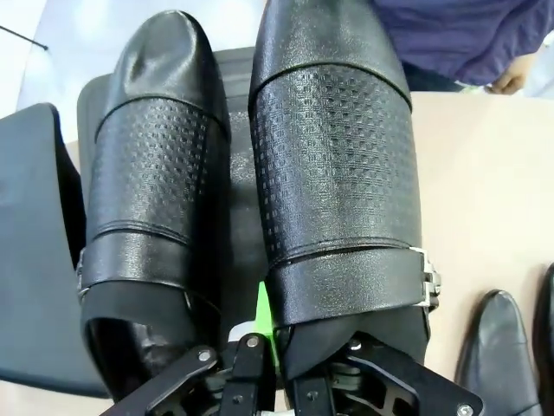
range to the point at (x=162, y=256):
0.12 metres
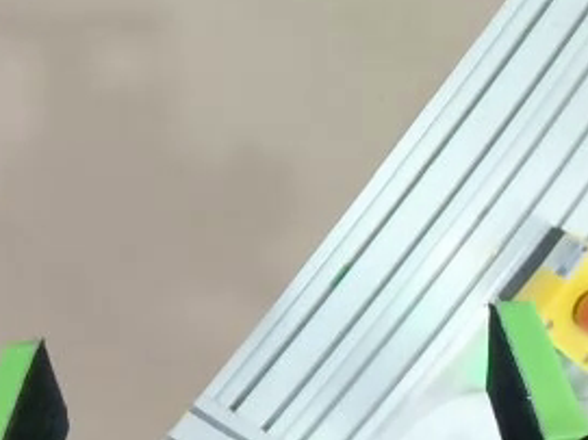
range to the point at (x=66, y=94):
0.36 metres
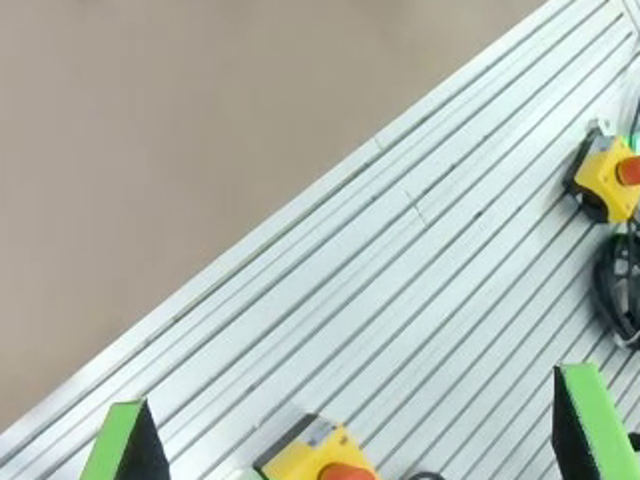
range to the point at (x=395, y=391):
0.70 metres
